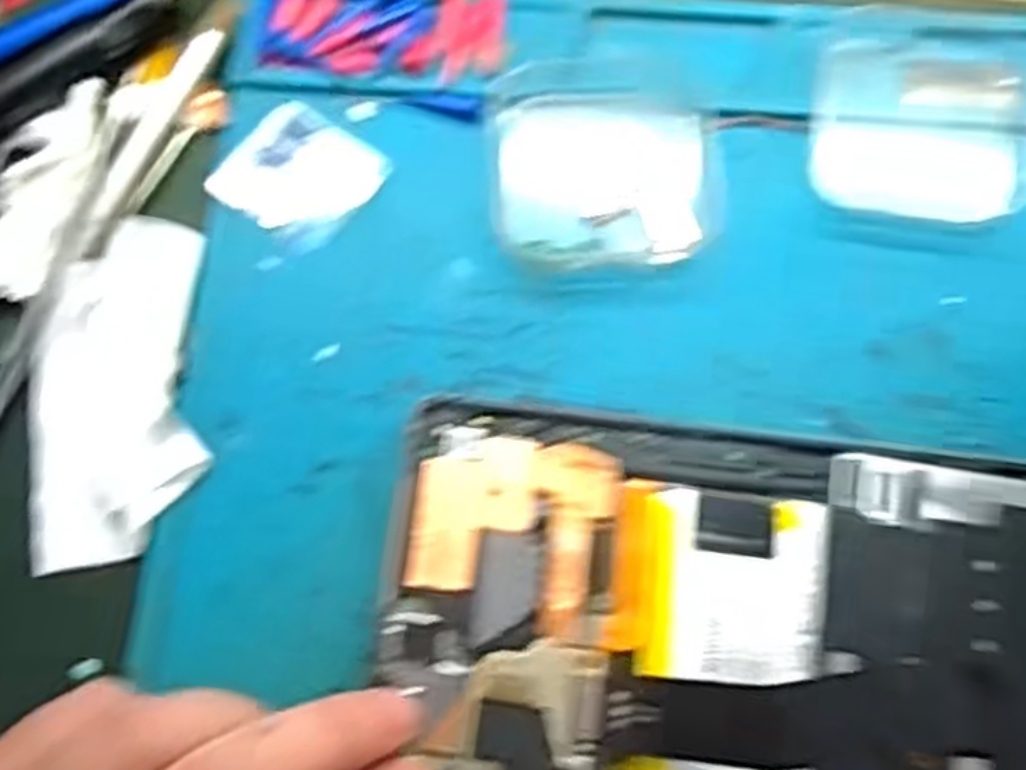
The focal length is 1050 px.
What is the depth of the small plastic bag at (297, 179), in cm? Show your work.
Endpoints: (238, 139), (351, 218)
Actual size: about 4.1 cm
Size in the image = sqrt((351 - 238)^2 + (218 - 139)^2) = 138 px
Distance from the camera = focal length * actual size / size in the image = 1050 * 4.1 / 138 = 31.2 cm
